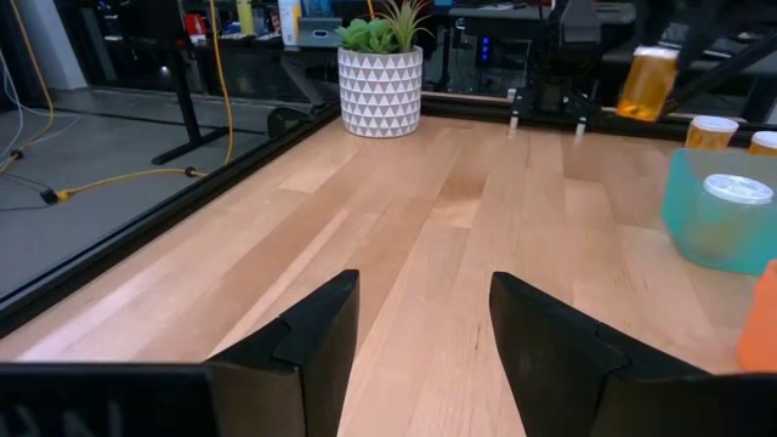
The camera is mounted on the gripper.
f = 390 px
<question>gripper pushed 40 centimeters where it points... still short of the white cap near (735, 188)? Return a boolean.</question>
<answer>False</answer>
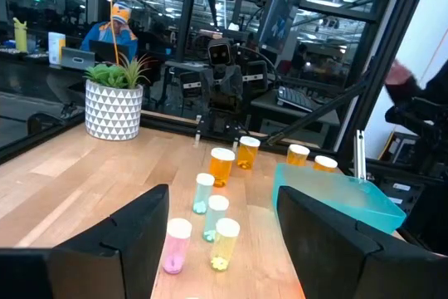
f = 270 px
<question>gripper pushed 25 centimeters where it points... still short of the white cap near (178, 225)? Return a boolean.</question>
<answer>False</answer>
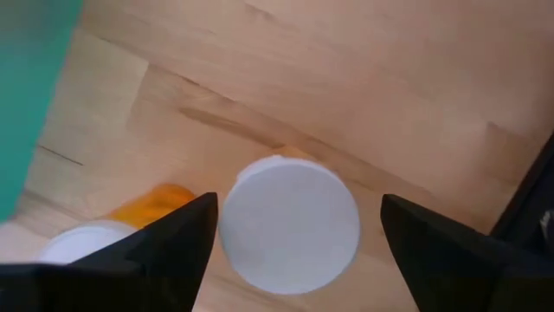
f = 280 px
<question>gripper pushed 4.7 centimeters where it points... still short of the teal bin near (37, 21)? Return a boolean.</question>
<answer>True</answer>
